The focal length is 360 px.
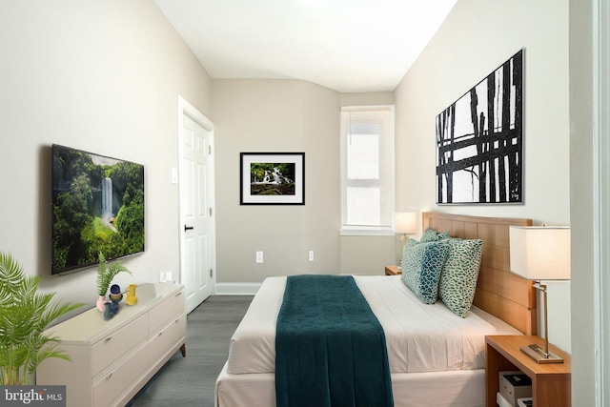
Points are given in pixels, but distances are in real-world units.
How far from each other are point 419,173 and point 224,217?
247cm

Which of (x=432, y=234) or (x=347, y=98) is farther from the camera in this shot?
(x=347, y=98)

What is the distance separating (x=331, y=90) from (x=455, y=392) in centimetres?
399

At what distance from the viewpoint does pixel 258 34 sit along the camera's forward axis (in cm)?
351

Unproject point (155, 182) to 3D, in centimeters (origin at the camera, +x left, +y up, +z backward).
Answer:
(124, 17, -302)

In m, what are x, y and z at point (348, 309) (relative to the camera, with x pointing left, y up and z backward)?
(-0.26, -0.64, -2.21)

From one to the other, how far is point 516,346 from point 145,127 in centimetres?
280

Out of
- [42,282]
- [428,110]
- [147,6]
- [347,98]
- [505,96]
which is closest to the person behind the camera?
[42,282]

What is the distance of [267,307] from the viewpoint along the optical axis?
2.31m

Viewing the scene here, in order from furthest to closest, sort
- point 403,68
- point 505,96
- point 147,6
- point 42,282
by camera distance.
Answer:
point 403,68, point 147,6, point 505,96, point 42,282

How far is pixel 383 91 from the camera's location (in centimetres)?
501

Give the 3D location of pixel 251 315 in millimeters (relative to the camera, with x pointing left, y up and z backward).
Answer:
(318, -658, -2150)

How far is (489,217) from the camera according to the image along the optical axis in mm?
2271

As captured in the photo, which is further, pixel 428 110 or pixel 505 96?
pixel 428 110

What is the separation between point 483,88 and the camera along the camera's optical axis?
2.32 metres

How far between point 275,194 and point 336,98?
1584 mm

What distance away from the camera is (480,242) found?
86.4 inches

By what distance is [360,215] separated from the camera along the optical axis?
16.5 ft

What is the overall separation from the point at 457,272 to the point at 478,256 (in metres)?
0.15

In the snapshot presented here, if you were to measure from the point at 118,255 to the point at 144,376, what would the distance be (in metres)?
0.75

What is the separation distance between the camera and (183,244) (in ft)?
11.8

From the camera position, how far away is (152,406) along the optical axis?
2107 millimetres
